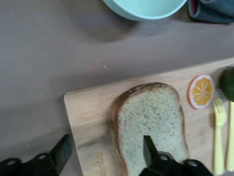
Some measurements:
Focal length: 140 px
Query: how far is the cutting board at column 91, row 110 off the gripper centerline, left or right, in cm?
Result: Roughly 2.2 centimeters to the left.
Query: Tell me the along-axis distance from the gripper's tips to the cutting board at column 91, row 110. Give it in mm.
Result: 19 millimeters from the fingertips.
